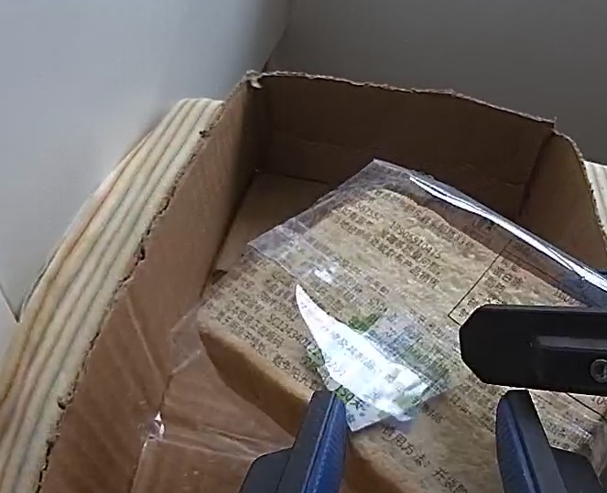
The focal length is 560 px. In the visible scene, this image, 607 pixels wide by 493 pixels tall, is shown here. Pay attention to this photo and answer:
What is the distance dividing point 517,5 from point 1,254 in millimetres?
676

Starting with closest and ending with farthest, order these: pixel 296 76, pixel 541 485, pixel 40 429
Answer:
pixel 541 485, pixel 40 429, pixel 296 76

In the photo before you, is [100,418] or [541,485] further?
[100,418]

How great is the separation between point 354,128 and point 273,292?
0.166 metres

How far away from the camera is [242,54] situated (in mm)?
547

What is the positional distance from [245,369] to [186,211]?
10.2 centimetres

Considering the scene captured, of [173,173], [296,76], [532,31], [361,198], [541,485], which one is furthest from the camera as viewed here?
[532,31]

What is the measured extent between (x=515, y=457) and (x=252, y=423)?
5.29 inches

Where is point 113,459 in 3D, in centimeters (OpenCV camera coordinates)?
(-6.4, 6.7, 16.7)

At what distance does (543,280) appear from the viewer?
14.0 centimetres

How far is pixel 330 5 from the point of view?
710mm

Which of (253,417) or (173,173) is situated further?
(173,173)

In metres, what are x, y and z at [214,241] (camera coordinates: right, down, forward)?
(-0.041, -0.002, 0.257)

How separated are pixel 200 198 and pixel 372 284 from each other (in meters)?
0.114

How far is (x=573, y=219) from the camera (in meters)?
0.229

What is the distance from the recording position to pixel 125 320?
0.175m

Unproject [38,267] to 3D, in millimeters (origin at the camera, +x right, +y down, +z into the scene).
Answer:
(-123, 9, 240)

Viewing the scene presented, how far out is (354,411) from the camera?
121 mm

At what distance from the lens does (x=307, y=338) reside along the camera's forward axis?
0.131m

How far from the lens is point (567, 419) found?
114 millimetres

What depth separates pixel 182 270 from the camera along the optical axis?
221mm

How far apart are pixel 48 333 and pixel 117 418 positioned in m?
0.073

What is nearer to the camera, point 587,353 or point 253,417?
point 587,353
